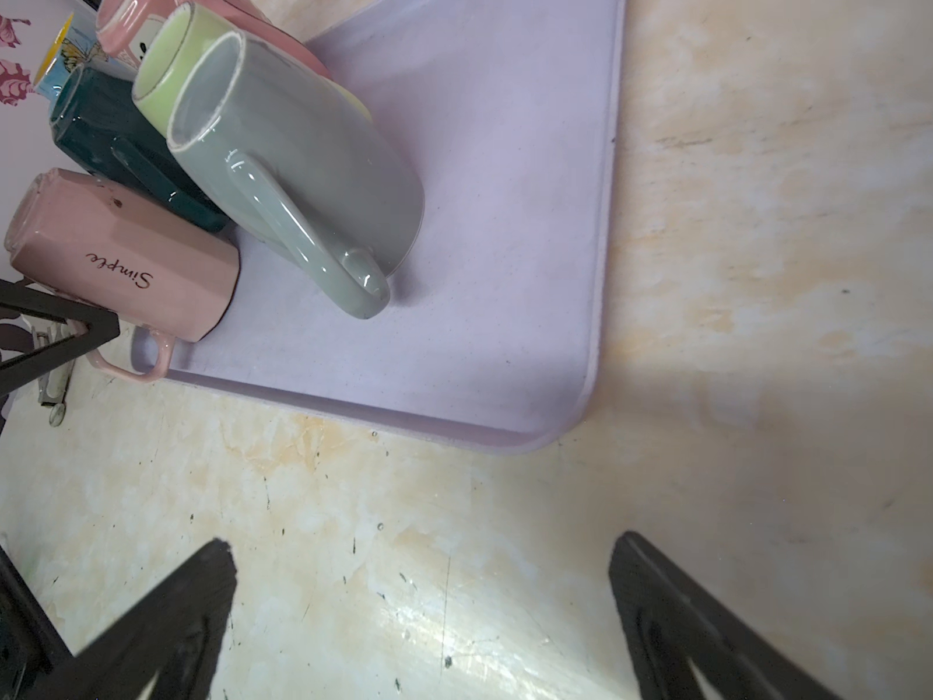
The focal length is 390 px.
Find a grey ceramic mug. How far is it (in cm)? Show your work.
Pixel: (276, 147)
Edge pixels: (251, 232), (353, 108)
Size in pixels = √((353 − 251)² + (232 − 108)²) = 161 px
Actual size ≈ 6.9 cm
Depth = focal length × actual size ÷ size in pixels = 390 × 6.9 ÷ 161 = 16.7 cm
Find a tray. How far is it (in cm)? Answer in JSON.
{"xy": [486, 86], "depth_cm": 21.8}
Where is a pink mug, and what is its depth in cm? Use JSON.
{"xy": [93, 241], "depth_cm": 23.6}
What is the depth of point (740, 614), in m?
0.114
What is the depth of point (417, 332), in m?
0.198
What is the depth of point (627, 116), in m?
0.173
